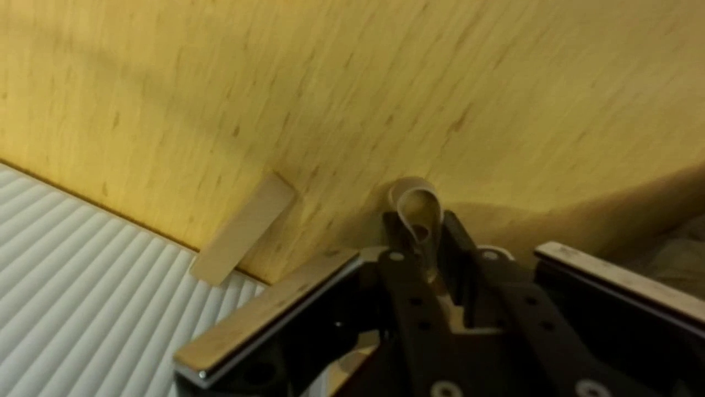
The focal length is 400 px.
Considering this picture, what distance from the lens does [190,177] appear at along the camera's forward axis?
165 millimetres

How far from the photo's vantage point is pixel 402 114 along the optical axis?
0.146 meters

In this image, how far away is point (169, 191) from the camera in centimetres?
16.9

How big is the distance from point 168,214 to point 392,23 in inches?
4.76

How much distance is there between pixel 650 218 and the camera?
162 millimetres

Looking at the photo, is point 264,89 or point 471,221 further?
point 471,221

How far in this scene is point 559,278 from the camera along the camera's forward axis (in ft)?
0.390

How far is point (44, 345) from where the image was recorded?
0.388 ft

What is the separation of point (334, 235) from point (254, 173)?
0.043 meters

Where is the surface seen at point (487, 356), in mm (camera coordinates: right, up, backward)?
(29, -34, -86)

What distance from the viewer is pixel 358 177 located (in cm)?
16.0

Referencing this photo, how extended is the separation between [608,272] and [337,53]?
0.350ft

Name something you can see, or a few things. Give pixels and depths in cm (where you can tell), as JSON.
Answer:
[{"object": "tan band", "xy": [405, 184]}, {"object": "flattened tan strip", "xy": [242, 232], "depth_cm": 16.5}, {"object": "white bin", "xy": [83, 293], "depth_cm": 13.7}]

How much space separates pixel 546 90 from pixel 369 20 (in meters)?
0.065

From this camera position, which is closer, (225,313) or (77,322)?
(77,322)

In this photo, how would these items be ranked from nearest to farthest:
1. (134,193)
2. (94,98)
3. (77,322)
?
(77,322), (94,98), (134,193)

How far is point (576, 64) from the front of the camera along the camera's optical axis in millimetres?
135

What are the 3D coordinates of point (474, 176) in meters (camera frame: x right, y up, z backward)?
(0.047, 0.009, -0.157)
